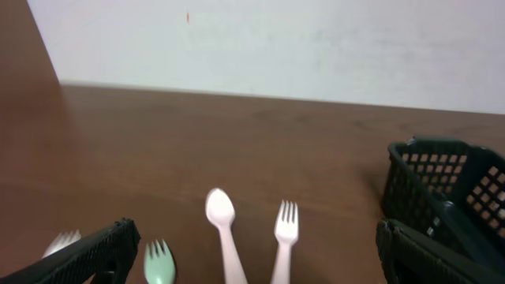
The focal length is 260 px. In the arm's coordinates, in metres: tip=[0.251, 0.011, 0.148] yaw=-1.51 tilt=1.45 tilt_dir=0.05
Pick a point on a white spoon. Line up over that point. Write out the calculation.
White spoon: at (219, 211)
Where the gripper would land: below the picture
Offset right in the picture ~ -0.032 m
Offset up in the picture ~ 0.149 m
Picture right, in the arm's axes = (cos(yaw), sin(yaw)) = (cos(-1.51), sin(-1.51)) = (0.061, -0.998)
Picture up, in the arm's axes = (-sin(yaw), cos(yaw)) = (0.998, 0.061)
Move = offset right * picture right + offset up * picture up = -0.032 * (0.061, -0.998) + 0.149 * (0.998, 0.061) = (0.147, 0.041) m
New position = tip + move = (0.251, 0.011) + (0.147, 0.041) = (0.398, 0.052) m
Distance to move = sqrt(0.147**2 + 0.041**2) = 0.153 m
Already lined up (within 0.02 m)? 0.153 >= 0.02, so no
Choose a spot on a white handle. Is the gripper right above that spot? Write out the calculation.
White handle: at (233, 270)
Where the gripper would land: below the picture
Offset right in the picture ~ -0.010 m
Offset up in the picture ~ 0.077 m
Picture right, in the arm's axes = (cos(yaw), sin(yaw)) = (cos(-1.51), sin(-1.51)) = (0.061, -0.998)
Picture up, in the arm's axes = (-sin(yaw), cos(yaw)) = (0.998, 0.061)
Move = offset right * picture right + offset up * picture up = -0.010 * (0.061, -0.998) + 0.077 * (0.998, 0.061) = (0.076, 0.015) m
New position = tip + move = (0.251, 0.011) + (0.076, 0.015) = (0.327, 0.026) m
Distance to move = sqrt(0.076**2 + 0.015**2) = 0.077 m
Lined up (within 0.02 m)? 0.077 >= 0.02, so no
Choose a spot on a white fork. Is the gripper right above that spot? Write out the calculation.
White fork: at (286, 223)
Where the gripper would land: below the picture
Offset right in the picture ~ 0.047 m
Offset up in the picture ~ 0.138 m
Picture right, in the arm's axes = (cos(yaw), sin(yaw)) = (cos(-1.51), sin(-1.51)) = (0.061, -0.998)
Picture up, in the arm's axes = (-sin(yaw), cos(yaw)) = (0.998, 0.061)
Move = offset right * picture right + offset up * picture up = 0.047 * (0.061, -0.998) + 0.138 * (0.998, 0.061) = (0.141, -0.038) m
New position = tip + move = (0.251, 0.011) + (0.141, -0.038) = (0.392, -0.027) m
Distance to move = sqrt(0.141**2 + (-0.038)**2) = 0.146 m
Lined up (within 0.02 m)? 0.146 >= 0.02, so no
